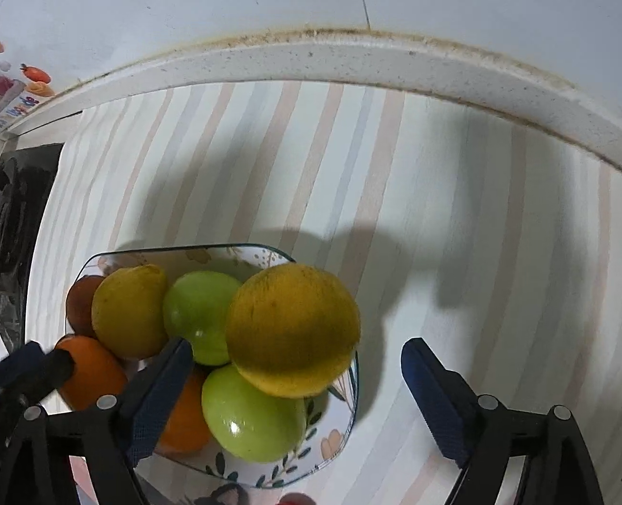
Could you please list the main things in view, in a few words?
Fruit, patterned dish, striped surface, black gripper
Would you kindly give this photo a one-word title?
Fruit
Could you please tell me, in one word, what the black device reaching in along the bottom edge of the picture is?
Gripper
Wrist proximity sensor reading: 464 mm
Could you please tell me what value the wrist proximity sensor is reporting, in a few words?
464 mm
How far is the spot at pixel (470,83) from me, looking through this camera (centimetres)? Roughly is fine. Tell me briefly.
About 15 centimetres.
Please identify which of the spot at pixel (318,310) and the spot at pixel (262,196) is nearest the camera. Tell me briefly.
Closer: the spot at pixel (318,310)
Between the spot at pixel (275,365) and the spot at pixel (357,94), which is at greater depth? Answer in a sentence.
The spot at pixel (357,94) is the more distant one.
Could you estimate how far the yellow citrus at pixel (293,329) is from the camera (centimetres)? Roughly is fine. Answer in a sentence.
It's 10 centimetres away.
